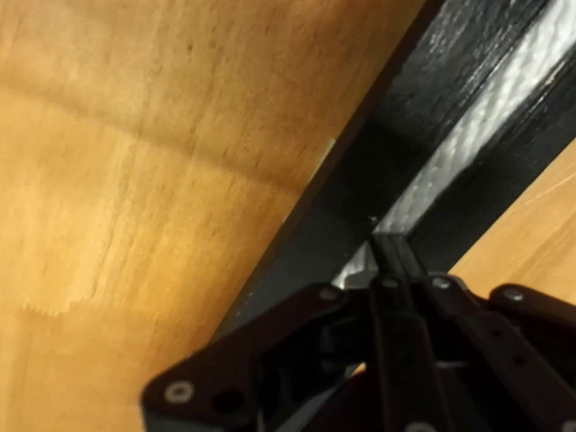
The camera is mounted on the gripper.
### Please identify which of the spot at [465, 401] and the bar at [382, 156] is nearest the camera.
the spot at [465, 401]

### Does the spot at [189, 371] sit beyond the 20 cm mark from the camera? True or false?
False

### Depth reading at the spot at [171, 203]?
Close to 21.9 cm.

